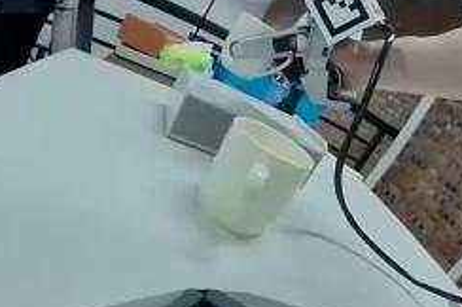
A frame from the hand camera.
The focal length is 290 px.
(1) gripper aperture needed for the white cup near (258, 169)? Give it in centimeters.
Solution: Roughly 7.4 centimeters.
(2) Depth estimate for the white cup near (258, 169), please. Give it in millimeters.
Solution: The depth is 228 millimeters.
